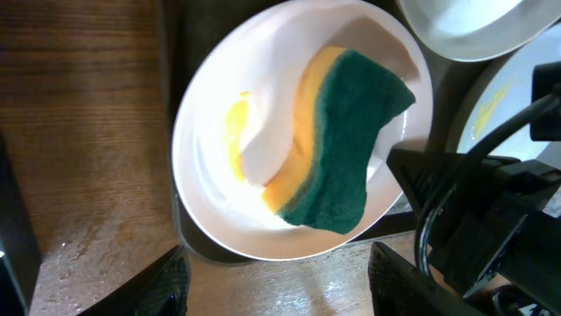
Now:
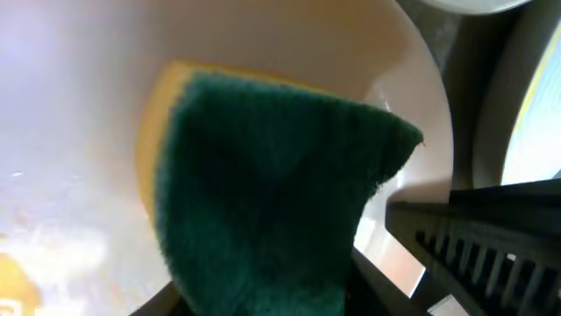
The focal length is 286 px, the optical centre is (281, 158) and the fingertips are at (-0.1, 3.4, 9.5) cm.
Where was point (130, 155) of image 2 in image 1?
[296, 82]
